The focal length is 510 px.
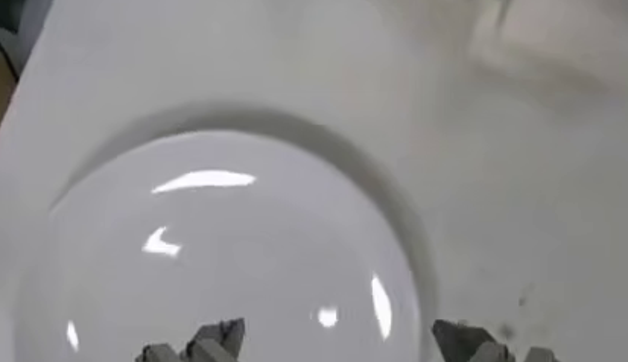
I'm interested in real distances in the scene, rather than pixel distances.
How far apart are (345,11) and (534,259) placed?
25.8 centimetres

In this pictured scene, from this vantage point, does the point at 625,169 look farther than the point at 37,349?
Yes

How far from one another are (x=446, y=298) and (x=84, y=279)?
29.3 centimetres

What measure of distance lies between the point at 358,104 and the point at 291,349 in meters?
0.207

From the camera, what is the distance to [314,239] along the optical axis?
15.81 inches

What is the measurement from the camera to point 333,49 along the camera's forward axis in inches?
16.11

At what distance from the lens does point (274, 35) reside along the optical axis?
15.99 inches

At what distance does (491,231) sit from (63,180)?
0.350m

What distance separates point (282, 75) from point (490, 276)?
240mm

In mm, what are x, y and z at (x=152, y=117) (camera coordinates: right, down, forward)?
(-127, -49, 401)

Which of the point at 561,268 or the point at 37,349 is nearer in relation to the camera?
the point at 37,349

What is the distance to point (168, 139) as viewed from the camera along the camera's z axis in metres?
0.374

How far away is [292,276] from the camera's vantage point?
40.4cm

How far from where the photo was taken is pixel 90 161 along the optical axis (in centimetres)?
39.8

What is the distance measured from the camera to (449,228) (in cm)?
41.8

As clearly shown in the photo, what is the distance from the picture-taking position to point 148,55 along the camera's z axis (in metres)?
0.400

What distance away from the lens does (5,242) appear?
15.49 inches

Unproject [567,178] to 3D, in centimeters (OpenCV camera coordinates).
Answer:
(21.4, -0.2, 42.3)

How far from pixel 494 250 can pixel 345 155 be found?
149mm

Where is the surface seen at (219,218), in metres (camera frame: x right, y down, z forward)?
(-0.074, 0.030, 0.397)
